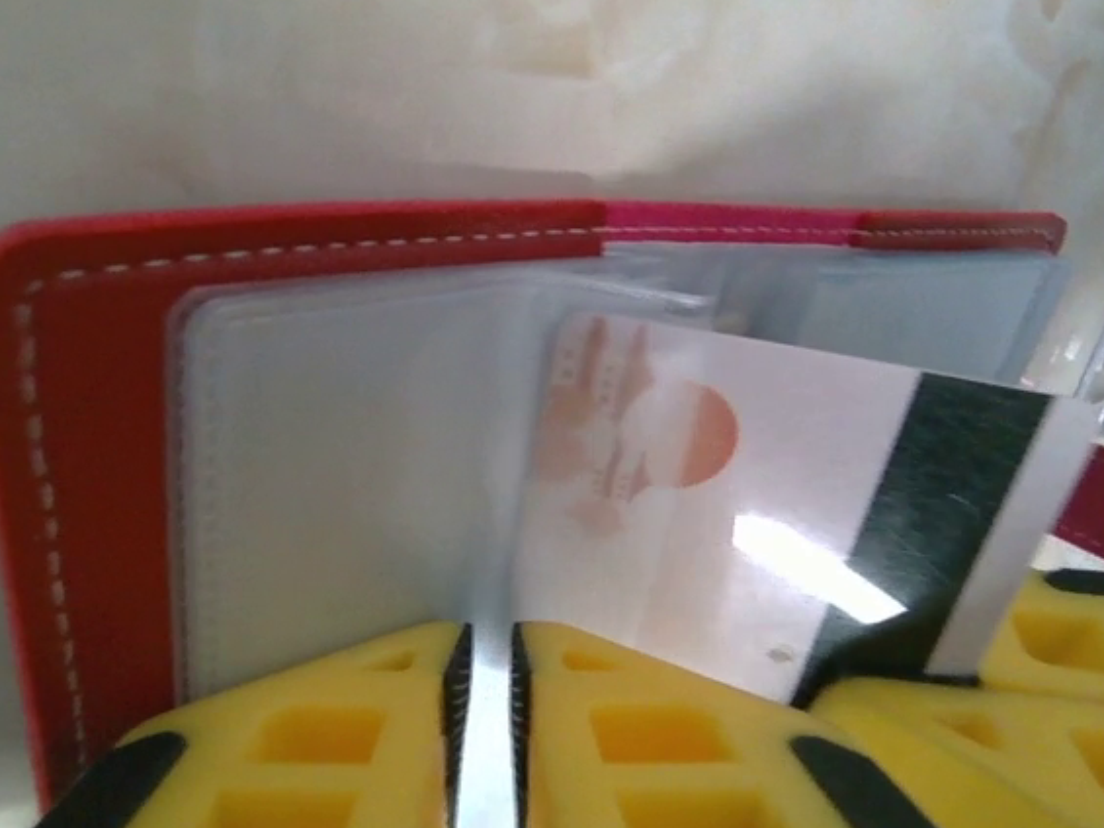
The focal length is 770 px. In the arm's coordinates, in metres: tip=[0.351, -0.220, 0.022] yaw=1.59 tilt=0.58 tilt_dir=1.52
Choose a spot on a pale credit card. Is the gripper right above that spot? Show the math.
Pale credit card: at (747, 487)
Going straight down, the gripper lands at: (479, 648)
Error right in the image ≈ 0.028 m
Error up in the image ≈ 0.021 m
Image right, in the arm's axes = (cos(yaw), sin(yaw)) = (cos(1.59), sin(1.59)) = (-0.019, 1.000)
Image up, in the arm's axes = (-sin(yaw), cos(yaw)) = (-1.000, -0.019)
Move = error right × image right + error up × image up = 0.028 × (-0.019, 1.000) + 0.021 × (-1.000, -0.019) = (-0.022, 0.028) m
Goal = tip + move = (0.351, -0.220) + (-0.022, 0.028) = (0.329, -0.192) m
Distance to move = √((-0.022)² + 0.028²) = 0.036 m
Lined up (within 0.02 m)? 0.036 ≥ 0.02, so no
